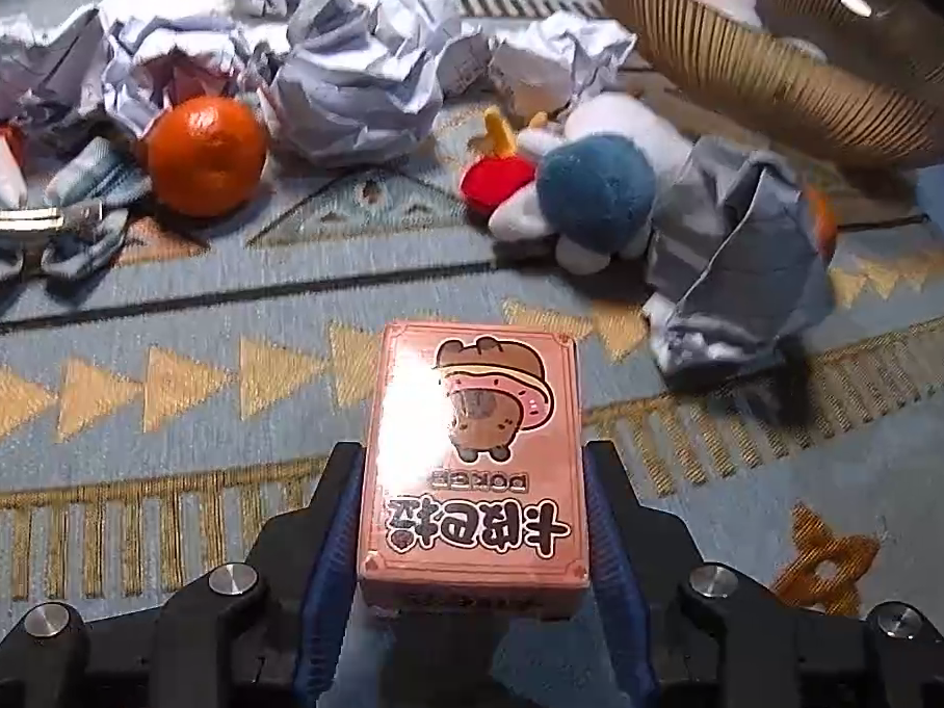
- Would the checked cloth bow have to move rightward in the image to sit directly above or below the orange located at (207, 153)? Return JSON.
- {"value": "yes"}
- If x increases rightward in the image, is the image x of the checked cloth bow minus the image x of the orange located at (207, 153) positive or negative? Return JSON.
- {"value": "negative"}
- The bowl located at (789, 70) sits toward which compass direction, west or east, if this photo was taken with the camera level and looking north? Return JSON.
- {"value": "east"}
